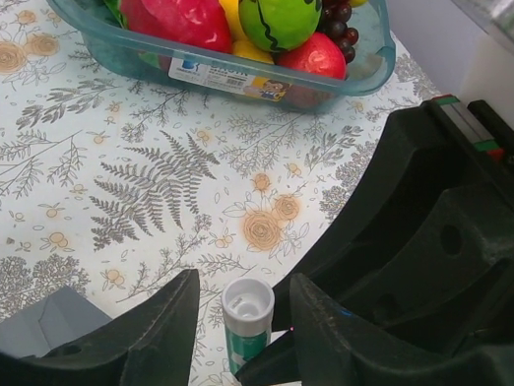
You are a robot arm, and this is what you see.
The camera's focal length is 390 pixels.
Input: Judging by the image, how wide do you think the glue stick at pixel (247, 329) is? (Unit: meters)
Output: 0.018 meters
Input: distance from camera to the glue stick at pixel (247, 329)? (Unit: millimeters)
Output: 144 millimeters
